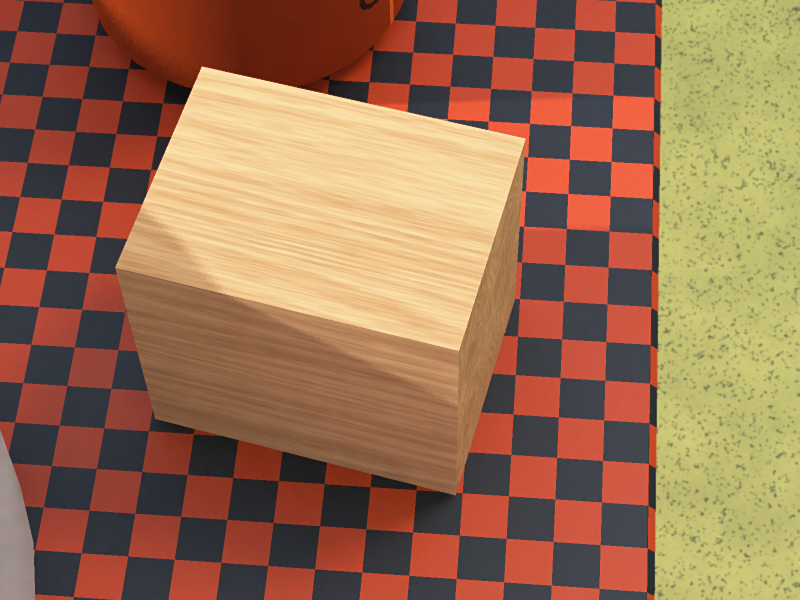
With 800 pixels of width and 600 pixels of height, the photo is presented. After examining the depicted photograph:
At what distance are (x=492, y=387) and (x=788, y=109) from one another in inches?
44.63

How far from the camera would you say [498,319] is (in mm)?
430

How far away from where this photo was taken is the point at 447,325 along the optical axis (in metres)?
0.38

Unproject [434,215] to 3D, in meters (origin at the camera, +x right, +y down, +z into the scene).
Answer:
(0.007, -0.017, 0.390)

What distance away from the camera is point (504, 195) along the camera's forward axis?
39.2cm

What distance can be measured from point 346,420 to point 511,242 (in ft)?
0.17

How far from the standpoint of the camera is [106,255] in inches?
18.25

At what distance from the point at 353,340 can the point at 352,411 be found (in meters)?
0.03

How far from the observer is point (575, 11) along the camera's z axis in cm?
50.1

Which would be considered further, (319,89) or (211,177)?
(319,89)

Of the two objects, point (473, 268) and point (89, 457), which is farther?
point (89, 457)

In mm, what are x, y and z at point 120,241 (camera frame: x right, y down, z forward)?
(-68, -14, 466)

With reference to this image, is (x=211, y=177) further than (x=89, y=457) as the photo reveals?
No

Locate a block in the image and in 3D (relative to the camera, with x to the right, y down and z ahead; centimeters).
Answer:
[325,276], at (-1.5, -0.5, 38.3)

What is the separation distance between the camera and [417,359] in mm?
381

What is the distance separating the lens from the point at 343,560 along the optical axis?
42.1 centimetres

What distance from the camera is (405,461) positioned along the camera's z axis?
1.383 ft

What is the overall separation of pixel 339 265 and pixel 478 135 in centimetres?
4.3
